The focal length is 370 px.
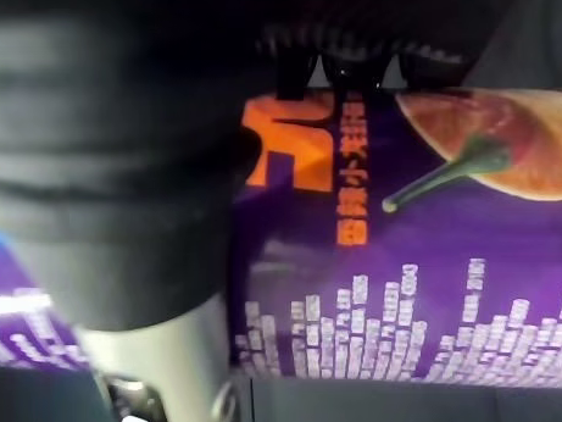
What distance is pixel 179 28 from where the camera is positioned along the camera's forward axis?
0.151ft

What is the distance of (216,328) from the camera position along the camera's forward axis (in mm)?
67

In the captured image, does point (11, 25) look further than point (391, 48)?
No

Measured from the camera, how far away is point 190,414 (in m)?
0.068

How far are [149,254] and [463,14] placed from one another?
0.222ft

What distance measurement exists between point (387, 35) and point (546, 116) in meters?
0.038

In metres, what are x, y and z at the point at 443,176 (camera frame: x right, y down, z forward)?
(0.031, -0.007, 0.070)

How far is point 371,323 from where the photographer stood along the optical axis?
0.070m

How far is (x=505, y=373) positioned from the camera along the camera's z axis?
0.245 feet

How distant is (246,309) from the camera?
2.79 inches

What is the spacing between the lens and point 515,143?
0.239 ft

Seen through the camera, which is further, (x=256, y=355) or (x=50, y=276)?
(x=256, y=355)

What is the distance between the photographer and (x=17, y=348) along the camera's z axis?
0.257ft

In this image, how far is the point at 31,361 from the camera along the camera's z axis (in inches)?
3.20

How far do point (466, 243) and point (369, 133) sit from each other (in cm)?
2.8

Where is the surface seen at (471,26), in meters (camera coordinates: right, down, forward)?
(0.036, -0.035, 0.071)

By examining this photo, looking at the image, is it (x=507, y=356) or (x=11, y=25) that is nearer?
(x=11, y=25)

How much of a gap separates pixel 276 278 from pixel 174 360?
2.3 cm

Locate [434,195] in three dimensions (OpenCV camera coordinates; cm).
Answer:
(2.9, -0.3, 6.8)

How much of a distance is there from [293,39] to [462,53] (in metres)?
0.036

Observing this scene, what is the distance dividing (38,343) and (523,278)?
0.097 metres
